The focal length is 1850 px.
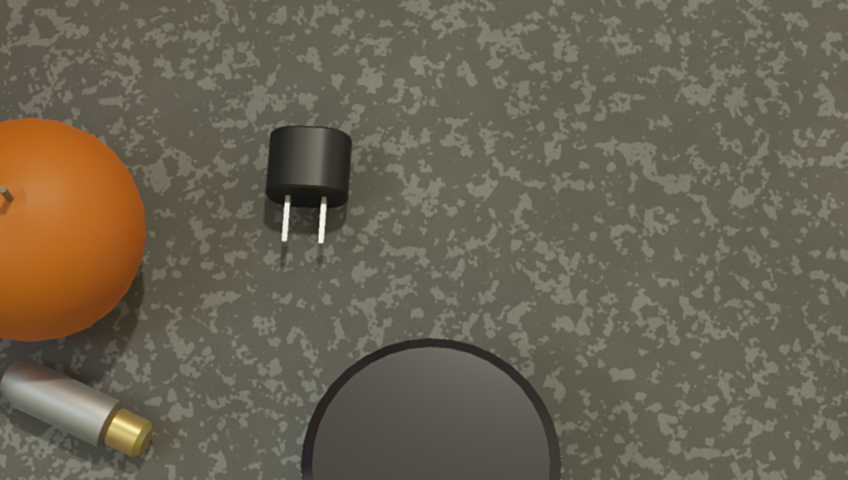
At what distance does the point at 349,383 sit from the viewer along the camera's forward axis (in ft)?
1.99

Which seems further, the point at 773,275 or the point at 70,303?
the point at 773,275

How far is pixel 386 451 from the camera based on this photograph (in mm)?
598

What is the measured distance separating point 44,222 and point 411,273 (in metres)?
0.13

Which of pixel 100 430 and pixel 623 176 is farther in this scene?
pixel 623 176

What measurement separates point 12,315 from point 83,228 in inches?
1.46

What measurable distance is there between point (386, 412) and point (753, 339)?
0.14 meters

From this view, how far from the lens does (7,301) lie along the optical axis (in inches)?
23.32

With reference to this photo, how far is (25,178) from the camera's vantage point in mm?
591

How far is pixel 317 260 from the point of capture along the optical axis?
653 mm

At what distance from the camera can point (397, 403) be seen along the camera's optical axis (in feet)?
1.98

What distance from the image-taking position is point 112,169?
0.61m

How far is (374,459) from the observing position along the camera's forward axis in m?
0.60

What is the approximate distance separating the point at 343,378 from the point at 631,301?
0.360ft

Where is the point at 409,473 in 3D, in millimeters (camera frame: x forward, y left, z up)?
(596, 5, -75)

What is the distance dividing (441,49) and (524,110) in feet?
0.13

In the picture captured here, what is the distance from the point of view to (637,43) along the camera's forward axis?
2.216ft

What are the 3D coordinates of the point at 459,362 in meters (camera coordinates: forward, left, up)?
(0.607, -0.012, -0.040)

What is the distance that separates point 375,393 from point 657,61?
16.8 centimetres

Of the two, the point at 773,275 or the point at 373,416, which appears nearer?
the point at 373,416

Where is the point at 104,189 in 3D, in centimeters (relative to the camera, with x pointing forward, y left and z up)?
(60.1, 10.4, 1.6)
